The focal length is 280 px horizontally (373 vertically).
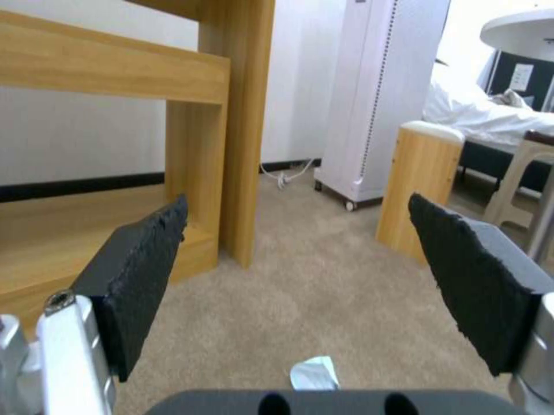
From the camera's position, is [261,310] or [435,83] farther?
[435,83]

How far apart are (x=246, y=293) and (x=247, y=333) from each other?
0.137 metres

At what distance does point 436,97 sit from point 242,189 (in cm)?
204.3

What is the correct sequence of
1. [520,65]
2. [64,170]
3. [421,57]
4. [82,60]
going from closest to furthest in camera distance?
[82,60], [64,170], [421,57], [520,65]

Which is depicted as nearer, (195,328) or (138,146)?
(195,328)

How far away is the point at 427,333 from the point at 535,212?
2.219 feet

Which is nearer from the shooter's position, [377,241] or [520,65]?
[377,241]

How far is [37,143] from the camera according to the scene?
102.9cm

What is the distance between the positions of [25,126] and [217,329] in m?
0.916

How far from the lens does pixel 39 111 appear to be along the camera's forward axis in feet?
3.305

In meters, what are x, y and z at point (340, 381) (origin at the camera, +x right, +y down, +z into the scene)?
(0.148, 0.308, 0.655)

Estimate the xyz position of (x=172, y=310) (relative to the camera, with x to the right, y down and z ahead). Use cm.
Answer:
(-27.8, 20.8, 74.1)

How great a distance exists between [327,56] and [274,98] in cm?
49.6

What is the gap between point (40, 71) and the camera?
0.508 metres

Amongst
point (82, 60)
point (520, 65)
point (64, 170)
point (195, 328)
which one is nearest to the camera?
point (82, 60)

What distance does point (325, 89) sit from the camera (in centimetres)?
199.9

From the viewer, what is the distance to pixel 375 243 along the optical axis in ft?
4.180

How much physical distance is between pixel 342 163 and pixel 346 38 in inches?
19.13

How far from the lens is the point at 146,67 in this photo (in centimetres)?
62.5

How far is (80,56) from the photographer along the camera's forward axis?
21.28 inches

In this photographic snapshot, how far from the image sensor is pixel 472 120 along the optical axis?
2.079 metres

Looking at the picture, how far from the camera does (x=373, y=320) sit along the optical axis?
0.847 metres

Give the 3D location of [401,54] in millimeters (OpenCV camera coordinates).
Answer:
(611, -562, 1372)
